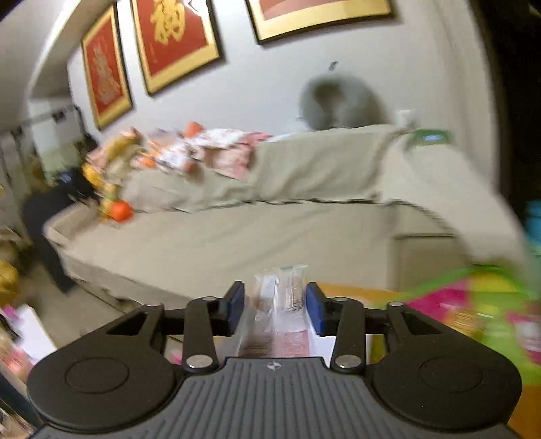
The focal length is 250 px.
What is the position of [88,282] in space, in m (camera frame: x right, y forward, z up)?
(-1.149, 1.212, -0.334)

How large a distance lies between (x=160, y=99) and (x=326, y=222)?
1.406 meters

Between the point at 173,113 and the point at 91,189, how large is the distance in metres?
1.023

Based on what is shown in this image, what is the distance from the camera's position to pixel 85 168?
1708mm

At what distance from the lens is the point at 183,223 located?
1.159 m

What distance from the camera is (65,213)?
151.8cm

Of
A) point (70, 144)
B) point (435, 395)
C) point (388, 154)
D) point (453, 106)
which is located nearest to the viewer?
point (435, 395)

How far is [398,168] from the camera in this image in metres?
0.575

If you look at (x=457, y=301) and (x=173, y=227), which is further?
(x=173, y=227)

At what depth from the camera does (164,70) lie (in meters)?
1.287

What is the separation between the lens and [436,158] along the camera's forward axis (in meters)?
0.609

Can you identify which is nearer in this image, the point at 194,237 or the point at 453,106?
the point at 453,106

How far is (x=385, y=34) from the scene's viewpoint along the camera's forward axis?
0.783 meters

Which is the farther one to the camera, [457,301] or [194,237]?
[194,237]

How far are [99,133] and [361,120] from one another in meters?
2.291

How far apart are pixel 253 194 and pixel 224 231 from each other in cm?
29.9

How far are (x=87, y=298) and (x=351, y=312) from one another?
6.857ft

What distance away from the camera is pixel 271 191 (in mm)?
1124

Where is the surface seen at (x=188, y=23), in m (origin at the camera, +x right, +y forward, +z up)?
(-0.519, 1.070, 1.229)

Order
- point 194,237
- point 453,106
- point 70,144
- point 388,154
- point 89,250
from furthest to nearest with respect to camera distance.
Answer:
point 70,144, point 89,250, point 194,237, point 388,154, point 453,106

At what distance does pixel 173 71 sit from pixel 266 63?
2.138ft

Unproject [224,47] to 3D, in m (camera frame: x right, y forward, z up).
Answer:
(-0.279, 1.101, 0.991)

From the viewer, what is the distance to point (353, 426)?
0.035m
